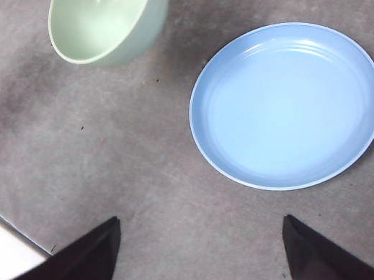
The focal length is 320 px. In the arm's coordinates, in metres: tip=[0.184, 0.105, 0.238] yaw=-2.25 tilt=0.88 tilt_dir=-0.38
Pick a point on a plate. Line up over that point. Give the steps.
Plate: pixel (287, 106)
Spot straight below the gripper: (277, 277)
Gap right in the image ≈ 0.030 m
Gap up in the image ≈ 0.177 m
Image right, in the arm's axes = (cos(yaw), sin(yaw)) = (cos(-2.25), sin(-2.25)) = (-0.628, -0.778)
Image up, in the arm's axes = (-sin(yaw), cos(yaw)) = (0.778, -0.628)
Move = gap right × image right + gap up × image up = 0.030 × (-0.628, -0.778) + 0.177 × (0.778, -0.628) = (0.119, -0.134) m
Target = tip + move = (0.184, 0.105) + (0.119, -0.134) = (0.303, -0.029) m
Length of the move = √(0.119² + (-0.134)²) = 0.179 m
Already lined up (within 0.02 m)? 0.179 ≥ 0.02, so no
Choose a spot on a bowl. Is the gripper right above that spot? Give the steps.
Bowl: pixel (105, 20)
Spot straight below the gripper: (277, 277)
Gap right in the image ≈ -0.147 m
Gap up in the image ≈ 0.257 m
Image right, in the arm's axes = (cos(yaw), sin(yaw)) = (cos(-2.25), sin(-2.25)) = (-0.628, -0.778)
Image up, in the arm's axes = (-sin(yaw), cos(yaw)) = (0.778, -0.628)
Move = gap right × image right + gap up × image up = -0.147 × (-0.628, -0.778) + 0.257 × (0.778, -0.628) = (0.292, -0.047) m
Target = tip + move = (0.184, 0.105) + (0.292, -0.047) = (0.476, 0.058) m
Length of the move = √(0.292² + (-0.047)²) = 0.296 m
Lined up (within 0.02 m)? 0.296 ≥ 0.02, so no
